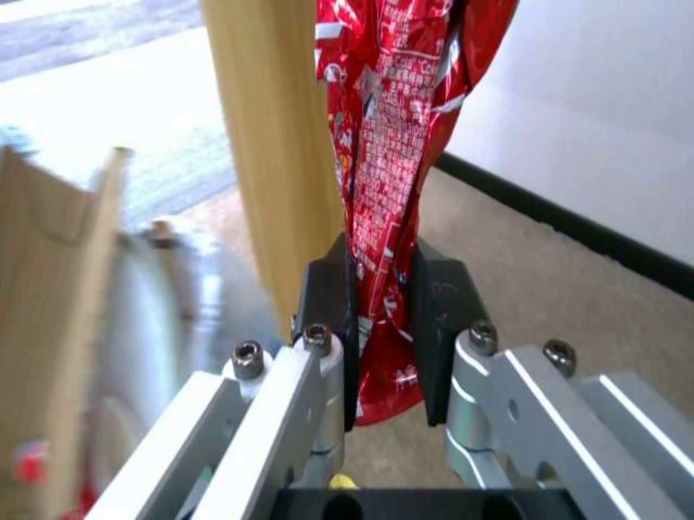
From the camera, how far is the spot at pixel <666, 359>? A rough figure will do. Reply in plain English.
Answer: From the viewpoint of this photo, the spot at pixel <666, 359> is 599 mm away.
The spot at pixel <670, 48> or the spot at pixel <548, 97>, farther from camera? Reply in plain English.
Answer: Of the spot at pixel <670, 48> and the spot at pixel <548, 97>, the one farther from the camera is the spot at pixel <548, 97>.
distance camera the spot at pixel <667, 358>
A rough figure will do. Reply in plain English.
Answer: The spot at pixel <667, 358> appears at a camera distance of 599 mm.
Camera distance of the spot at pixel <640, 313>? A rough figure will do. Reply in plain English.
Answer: The distance from the camera to the spot at pixel <640, 313> is 665 mm.
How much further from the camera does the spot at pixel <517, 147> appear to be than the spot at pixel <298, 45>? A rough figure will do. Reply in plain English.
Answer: The front-to-back separation from the spot at pixel <298, 45> back to the spot at pixel <517, 147> is 368 mm.
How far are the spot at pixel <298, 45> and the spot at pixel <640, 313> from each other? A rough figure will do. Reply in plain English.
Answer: The actual distance between the spot at pixel <298, 45> and the spot at pixel <640, 313> is close to 724 mm.
